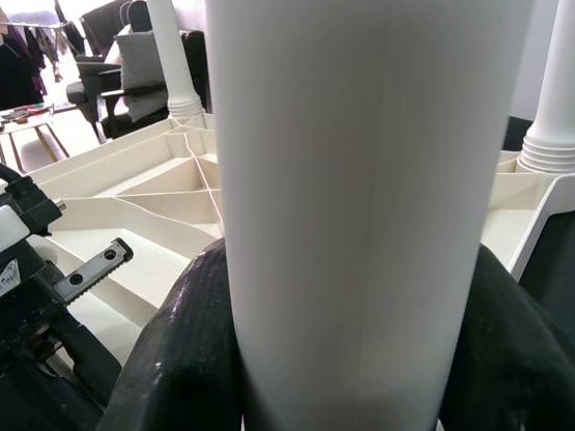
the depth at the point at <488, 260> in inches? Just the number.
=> 2.6
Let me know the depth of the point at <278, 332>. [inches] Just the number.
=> 2.3
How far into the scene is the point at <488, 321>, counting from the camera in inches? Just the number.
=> 2.3
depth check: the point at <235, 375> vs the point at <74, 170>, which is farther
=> point at <74, 170>
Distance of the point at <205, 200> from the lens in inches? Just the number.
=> 13.9
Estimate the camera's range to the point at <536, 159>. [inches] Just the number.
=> 13.4
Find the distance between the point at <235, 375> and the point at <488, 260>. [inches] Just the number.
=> 1.7
